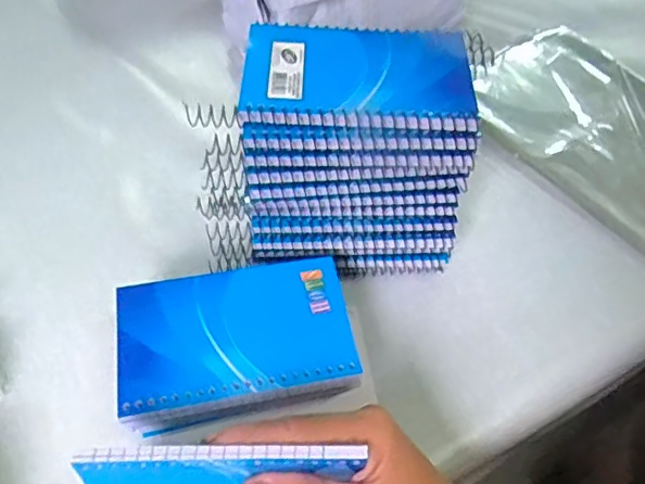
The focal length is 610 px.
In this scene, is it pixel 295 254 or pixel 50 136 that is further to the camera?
pixel 50 136

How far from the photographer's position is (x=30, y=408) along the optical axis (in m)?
0.359

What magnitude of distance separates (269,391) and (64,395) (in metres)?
0.132

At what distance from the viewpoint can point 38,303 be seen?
1.324 feet

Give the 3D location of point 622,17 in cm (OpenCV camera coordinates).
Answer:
(32.4, -24.2, 65.7)

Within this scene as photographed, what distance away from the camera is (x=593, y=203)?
0.468m

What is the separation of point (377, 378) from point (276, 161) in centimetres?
14.9

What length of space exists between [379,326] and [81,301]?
0.199m

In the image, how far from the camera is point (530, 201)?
46.9 cm

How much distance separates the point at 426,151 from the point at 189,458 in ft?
0.644

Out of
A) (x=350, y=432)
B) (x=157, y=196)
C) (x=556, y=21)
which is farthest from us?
(x=556, y=21)

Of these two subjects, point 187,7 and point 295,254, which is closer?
point 295,254

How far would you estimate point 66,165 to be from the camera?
0.484 meters

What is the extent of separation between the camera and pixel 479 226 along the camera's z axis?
453mm

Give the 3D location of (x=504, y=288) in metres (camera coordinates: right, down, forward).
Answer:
(0.127, 0.032, 0.424)

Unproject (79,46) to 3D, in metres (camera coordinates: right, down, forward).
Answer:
(-0.229, -0.185, 0.574)

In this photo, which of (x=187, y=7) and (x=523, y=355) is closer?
(x=523, y=355)

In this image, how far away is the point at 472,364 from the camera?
38.6 centimetres

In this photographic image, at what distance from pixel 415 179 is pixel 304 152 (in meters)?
0.069

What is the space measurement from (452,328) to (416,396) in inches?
2.22

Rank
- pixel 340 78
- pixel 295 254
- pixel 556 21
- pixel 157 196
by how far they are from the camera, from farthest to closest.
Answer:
pixel 556 21
pixel 157 196
pixel 295 254
pixel 340 78

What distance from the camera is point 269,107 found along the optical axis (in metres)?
0.324

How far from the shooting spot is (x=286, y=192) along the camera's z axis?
35.5 centimetres
